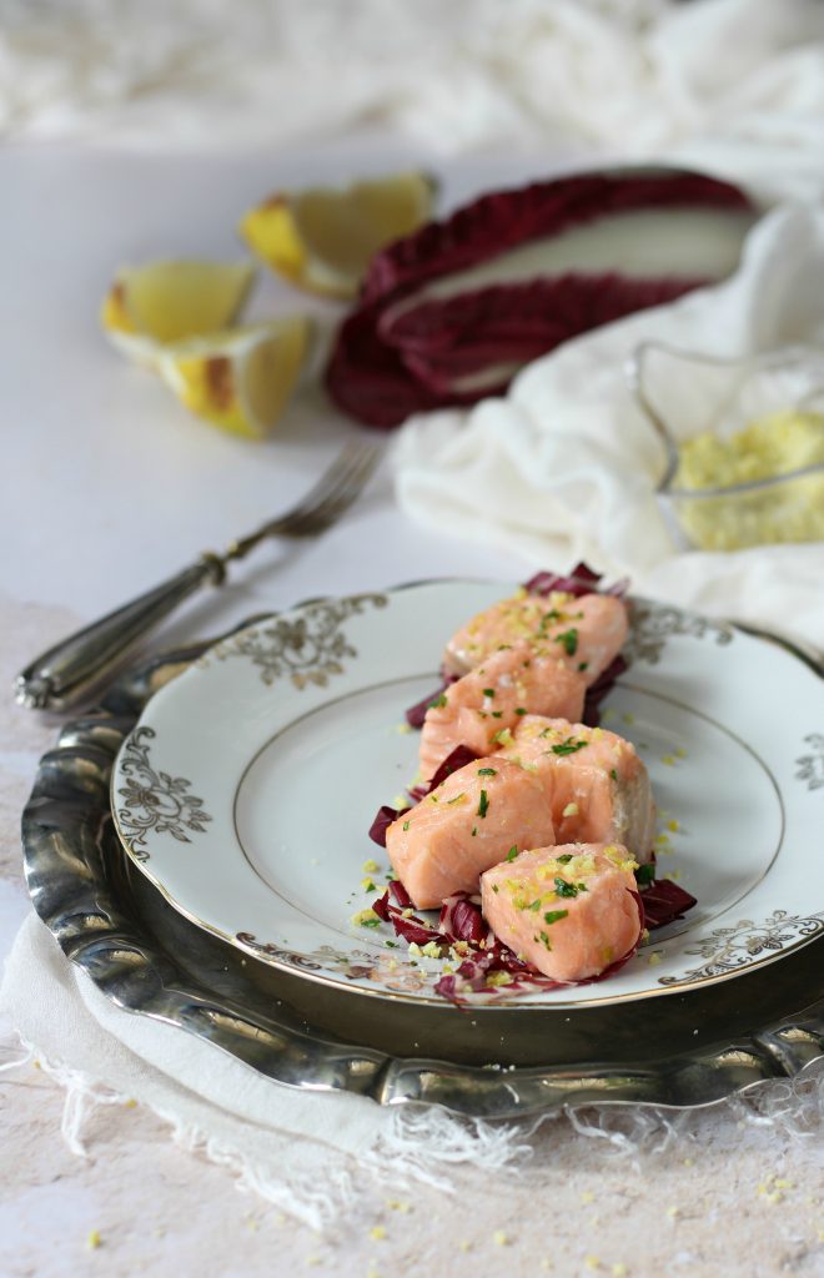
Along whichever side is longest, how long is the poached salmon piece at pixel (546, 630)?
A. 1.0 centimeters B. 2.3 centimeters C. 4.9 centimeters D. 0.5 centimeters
C.

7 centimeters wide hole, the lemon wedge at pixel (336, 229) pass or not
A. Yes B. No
A.

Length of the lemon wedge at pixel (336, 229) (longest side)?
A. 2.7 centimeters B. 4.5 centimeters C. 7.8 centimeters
C.

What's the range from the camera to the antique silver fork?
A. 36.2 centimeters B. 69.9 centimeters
B.

